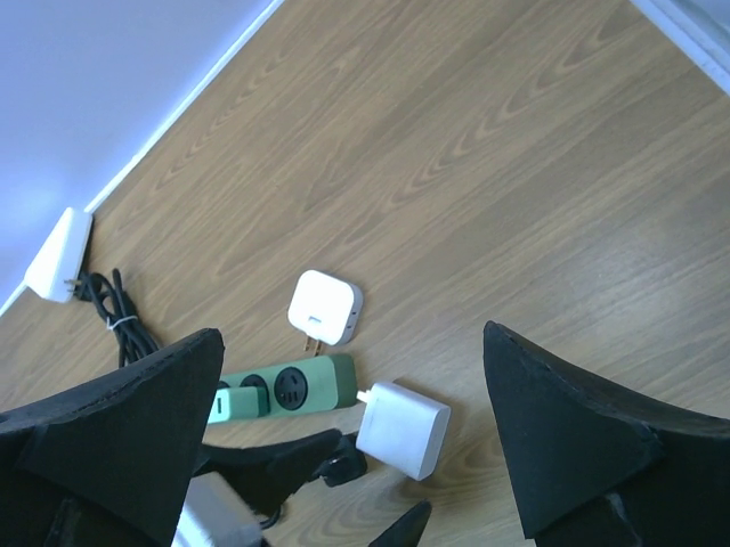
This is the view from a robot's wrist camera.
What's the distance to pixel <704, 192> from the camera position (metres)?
approx. 0.278 m
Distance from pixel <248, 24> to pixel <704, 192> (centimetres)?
approx. 49.9 cm
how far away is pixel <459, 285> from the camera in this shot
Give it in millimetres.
approx. 352 mm
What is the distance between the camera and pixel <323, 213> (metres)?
approx. 0.433 m
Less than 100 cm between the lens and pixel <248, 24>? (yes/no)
yes
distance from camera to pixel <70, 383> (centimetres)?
approx. 62.7 cm
